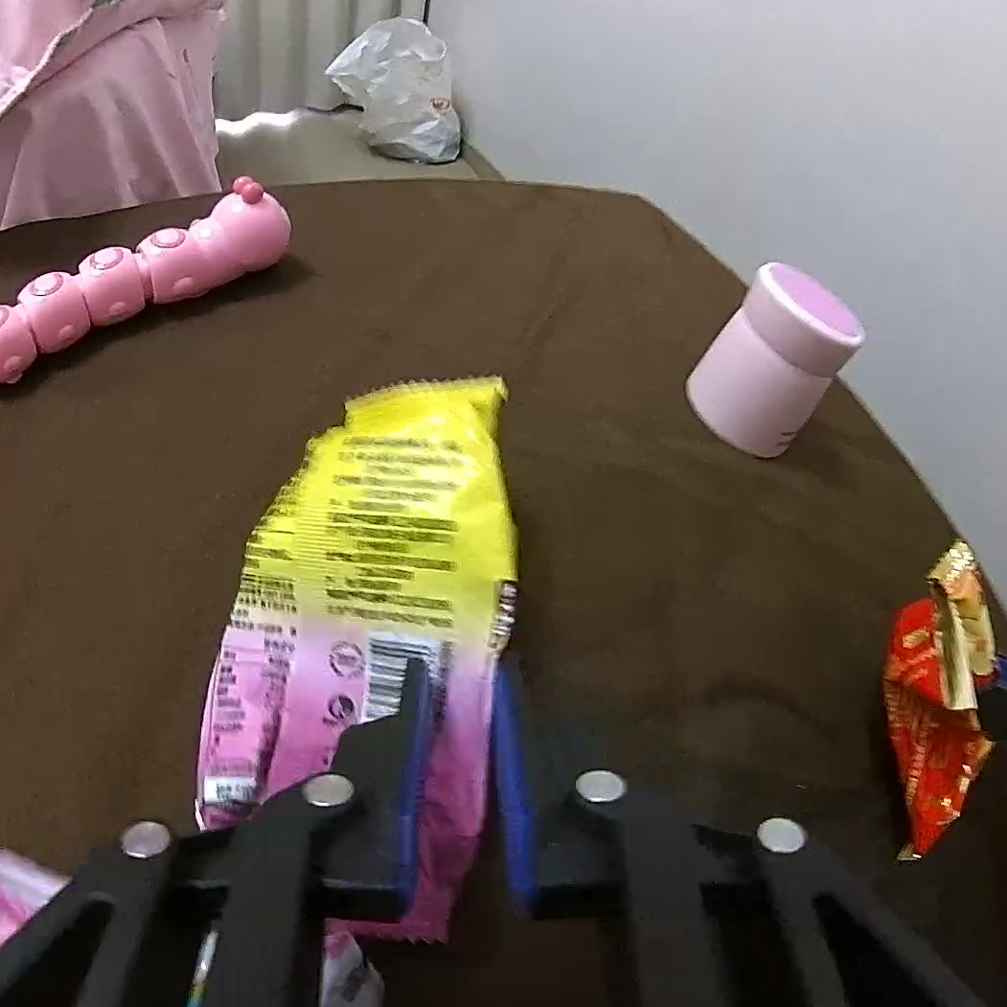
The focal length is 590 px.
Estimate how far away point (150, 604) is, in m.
0.134
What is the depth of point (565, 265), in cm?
27.0
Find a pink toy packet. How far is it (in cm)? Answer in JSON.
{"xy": [377, 559], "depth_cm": 12.2}
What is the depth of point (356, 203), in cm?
26.9
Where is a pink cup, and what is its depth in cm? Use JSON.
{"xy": [777, 355], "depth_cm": 18.7}
